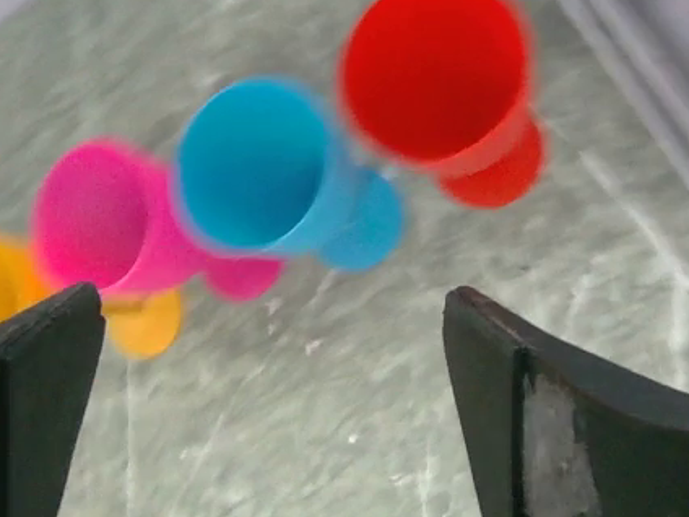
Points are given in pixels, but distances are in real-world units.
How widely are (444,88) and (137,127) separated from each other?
0.295m

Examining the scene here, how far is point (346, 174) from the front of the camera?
1.057ft

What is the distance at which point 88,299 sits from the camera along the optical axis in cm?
14.0

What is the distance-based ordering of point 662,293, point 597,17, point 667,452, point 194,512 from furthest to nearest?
point 194,512 > point 597,17 > point 662,293 > point 667,452

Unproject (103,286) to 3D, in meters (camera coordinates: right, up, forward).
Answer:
(-0.135, -0.016, 0.350)

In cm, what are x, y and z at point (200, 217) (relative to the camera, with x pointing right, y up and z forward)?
(-7.1, 2.1, 31.2)

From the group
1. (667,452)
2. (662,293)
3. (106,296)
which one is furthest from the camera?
(662,293)

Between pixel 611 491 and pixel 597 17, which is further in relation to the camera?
pixel 597 17

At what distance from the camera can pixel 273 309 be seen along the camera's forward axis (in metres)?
0.466

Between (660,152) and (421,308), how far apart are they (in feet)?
0.569

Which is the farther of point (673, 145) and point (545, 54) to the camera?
point (545, 54)

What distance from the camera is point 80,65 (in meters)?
0.551

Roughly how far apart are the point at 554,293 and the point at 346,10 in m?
0.251

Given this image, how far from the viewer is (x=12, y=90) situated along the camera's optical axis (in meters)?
0.577

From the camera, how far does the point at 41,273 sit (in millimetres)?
344

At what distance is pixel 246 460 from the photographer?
462mm

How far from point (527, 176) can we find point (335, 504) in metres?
0.250

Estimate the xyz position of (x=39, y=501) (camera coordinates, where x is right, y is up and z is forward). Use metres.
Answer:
(-0.055, -0.044, 0.114)

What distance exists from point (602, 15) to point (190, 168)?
28.4cm

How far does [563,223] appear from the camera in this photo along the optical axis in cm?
40.7

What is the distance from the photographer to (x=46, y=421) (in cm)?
11.5

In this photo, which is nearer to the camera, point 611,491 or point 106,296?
point 611,491

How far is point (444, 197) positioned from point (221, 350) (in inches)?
7.77
